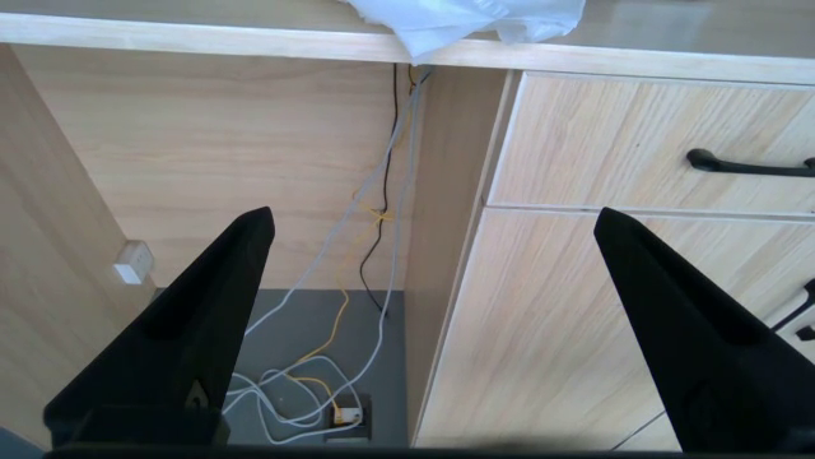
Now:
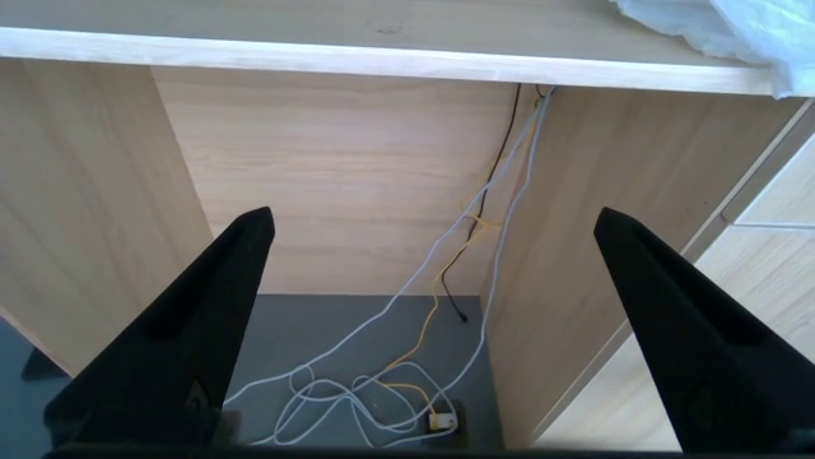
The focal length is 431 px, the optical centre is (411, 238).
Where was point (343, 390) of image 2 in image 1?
[249, 384]
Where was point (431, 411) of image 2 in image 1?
[333, 404]
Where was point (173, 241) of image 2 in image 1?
[57, 231]
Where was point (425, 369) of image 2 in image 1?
[337, 362]
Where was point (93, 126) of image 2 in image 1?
out of view
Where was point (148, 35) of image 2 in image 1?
out of view
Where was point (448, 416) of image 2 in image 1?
[354, 410]
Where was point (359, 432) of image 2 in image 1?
[261, 426]
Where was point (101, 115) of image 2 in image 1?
out of view
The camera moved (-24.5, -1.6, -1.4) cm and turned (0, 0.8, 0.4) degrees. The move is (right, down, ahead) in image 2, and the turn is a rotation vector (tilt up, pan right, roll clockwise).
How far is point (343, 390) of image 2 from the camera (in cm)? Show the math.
Same point in image 1: (249, 384)
Lens distortion: small
Corrected for the turn = (249, 384) rotated by (0, -0.8, -0.4) degrees = (243, 386)
Shift in x = 243 - 343 = -100 px
Pixels from centre = 243 - 411 = -168 px
Depth = (focal length * move right - pixels from centre * move ahead) / shift = (431 * (-24.5) - (-168) * (-1.4)) / (-100) = (-10559.5 - 235.2) / (-100) = -10794.7 / (-100) = 107.9 cm
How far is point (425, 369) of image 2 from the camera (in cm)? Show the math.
Same point in image 1: (337, 362)
Lens distortion: small
Corrected for the turn = (337, 362) rotated by (0, -0.8, -0.4) degrees = (332, 363)
Shift in x = 332 - 425 = -93 px
Pixels from centre = 332 - 411 = -79 px
Depth = (focal length * move right - pixels from centre * move ahead) / shift = (431 * (-24.5) - (-79) * (-1.4)) / (-93) = (-10559.5 - 110.6) / (-93) = -10670.1 / (-93) = 114.7 cm
